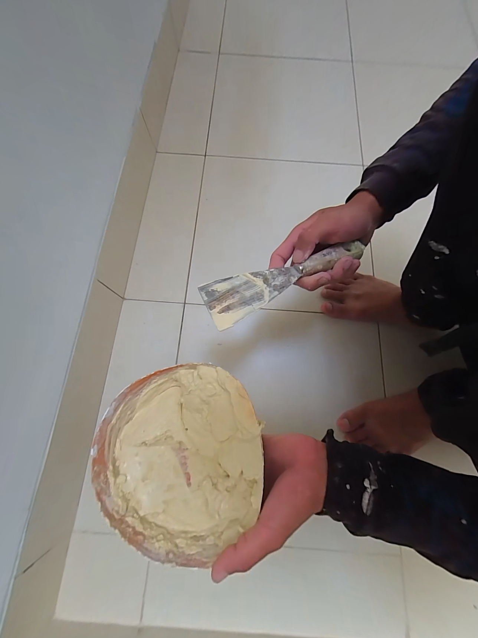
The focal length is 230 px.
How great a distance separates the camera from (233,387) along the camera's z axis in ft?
0.851

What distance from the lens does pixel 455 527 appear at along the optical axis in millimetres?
205

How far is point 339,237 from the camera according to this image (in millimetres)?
275

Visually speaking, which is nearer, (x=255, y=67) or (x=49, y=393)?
(x=49, y=393)

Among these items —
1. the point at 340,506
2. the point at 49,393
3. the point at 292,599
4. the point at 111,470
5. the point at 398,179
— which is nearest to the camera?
the point at 340,506

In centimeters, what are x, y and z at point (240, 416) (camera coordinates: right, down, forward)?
(0.1, 10.2, 24.7)

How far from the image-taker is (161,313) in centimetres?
48.7

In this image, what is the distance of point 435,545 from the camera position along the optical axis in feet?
0.667

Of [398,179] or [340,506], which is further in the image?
[398,179]

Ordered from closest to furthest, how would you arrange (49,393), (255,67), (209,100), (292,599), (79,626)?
(79,626) → (292,599) → (49,393) → (255,67) → (209,100)

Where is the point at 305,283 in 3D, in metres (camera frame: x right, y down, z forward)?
(0.079, -0.042, 0.281)

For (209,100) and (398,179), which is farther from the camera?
(209,100)

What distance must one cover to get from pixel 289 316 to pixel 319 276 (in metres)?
0.232

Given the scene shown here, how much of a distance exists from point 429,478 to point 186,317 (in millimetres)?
420

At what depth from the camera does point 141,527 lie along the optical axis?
0.760ft

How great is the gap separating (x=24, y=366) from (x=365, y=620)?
2.882 ft

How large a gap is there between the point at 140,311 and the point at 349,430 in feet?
1.505

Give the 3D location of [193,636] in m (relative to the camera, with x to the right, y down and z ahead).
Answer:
(-0.066, 0.467, 0.345)

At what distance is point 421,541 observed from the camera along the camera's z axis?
0.206 meters

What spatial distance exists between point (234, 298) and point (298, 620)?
0.518 m

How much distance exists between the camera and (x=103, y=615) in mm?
356

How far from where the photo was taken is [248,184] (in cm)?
58.8

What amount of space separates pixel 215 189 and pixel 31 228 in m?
0.541
